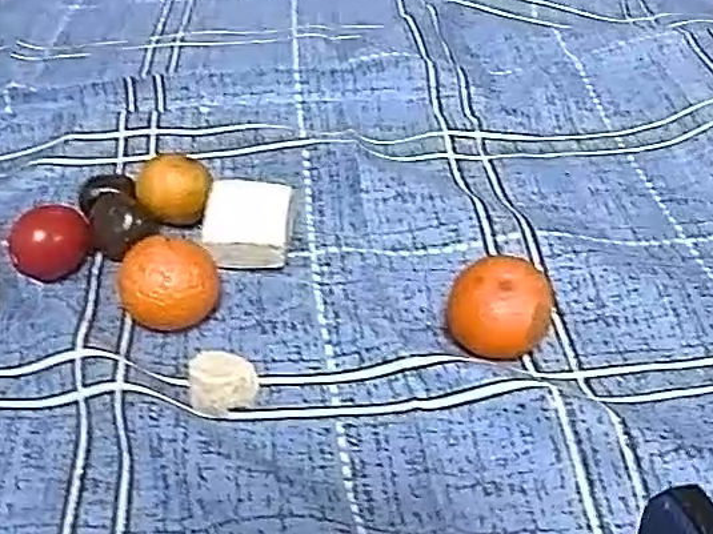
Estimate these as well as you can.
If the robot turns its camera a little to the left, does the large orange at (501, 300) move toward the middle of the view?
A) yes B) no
B
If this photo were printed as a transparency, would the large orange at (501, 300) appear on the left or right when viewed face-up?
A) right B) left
A
